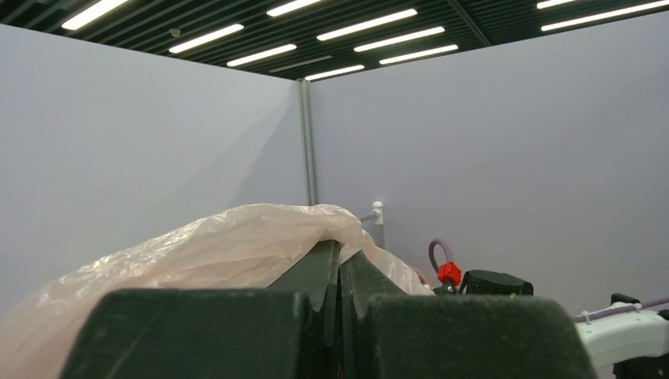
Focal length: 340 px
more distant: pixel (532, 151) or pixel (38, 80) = pixel (532, 151)
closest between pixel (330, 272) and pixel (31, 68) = pixel (330, 272)
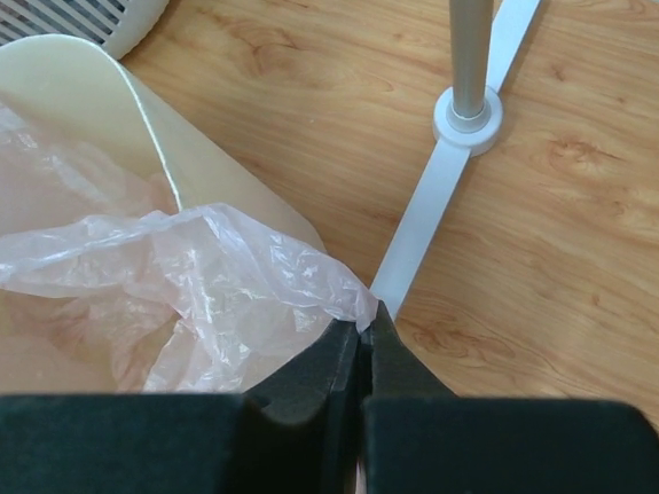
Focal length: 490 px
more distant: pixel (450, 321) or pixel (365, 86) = pixel (365, 86)
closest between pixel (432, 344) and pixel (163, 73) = pixel (432, 344)
